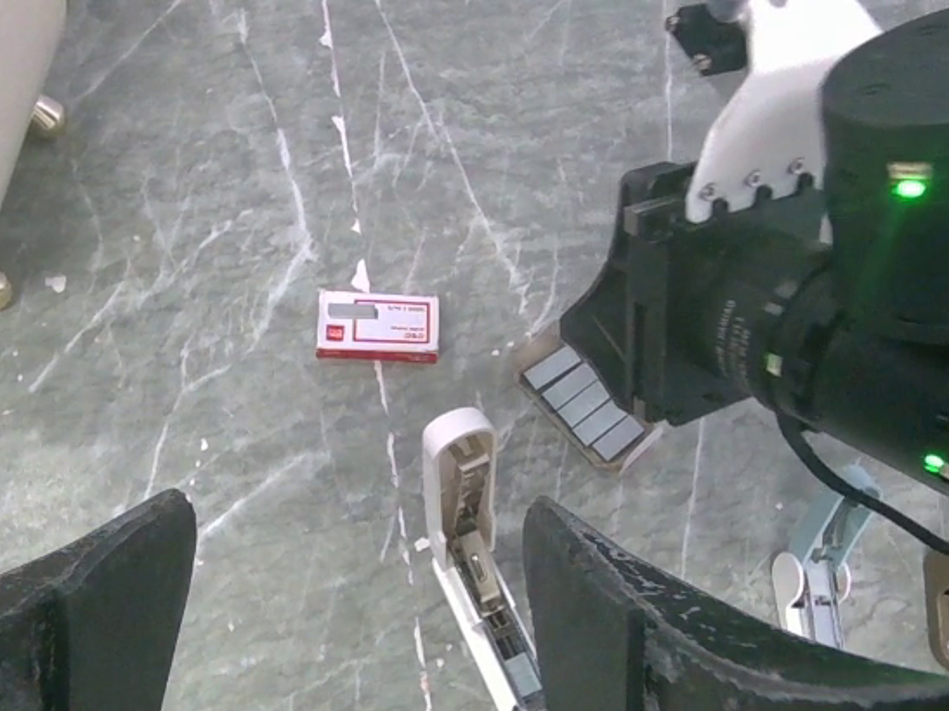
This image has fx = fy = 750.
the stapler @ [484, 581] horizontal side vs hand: right
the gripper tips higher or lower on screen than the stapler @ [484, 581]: higher
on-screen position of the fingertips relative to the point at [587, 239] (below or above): below
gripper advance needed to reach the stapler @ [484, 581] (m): 0.085
